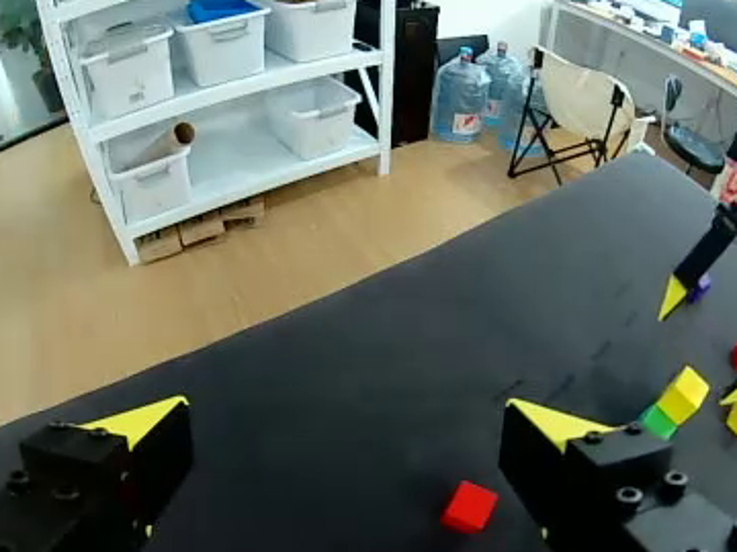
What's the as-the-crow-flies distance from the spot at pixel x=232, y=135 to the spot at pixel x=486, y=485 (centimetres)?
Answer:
Approximately 175.6 centimetres
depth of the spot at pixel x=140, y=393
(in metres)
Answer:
Approximately 0.349 metres
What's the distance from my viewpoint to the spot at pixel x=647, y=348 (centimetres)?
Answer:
Approximately 40.1 centimetres
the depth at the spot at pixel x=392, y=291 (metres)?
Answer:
Approximately 0.452 metres
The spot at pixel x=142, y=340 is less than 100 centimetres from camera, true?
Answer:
No
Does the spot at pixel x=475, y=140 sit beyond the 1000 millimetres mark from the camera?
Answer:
Yes
